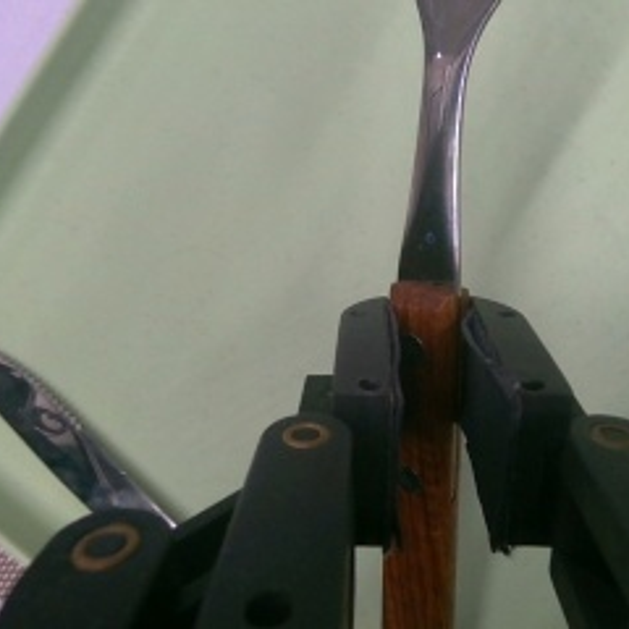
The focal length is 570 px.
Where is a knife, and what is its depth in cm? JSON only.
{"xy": [48, 425], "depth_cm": 16.1}
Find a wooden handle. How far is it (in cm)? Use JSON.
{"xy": [428, 307], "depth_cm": 9.5}
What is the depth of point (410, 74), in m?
0.155
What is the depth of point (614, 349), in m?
0.142
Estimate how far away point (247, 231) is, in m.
0.158
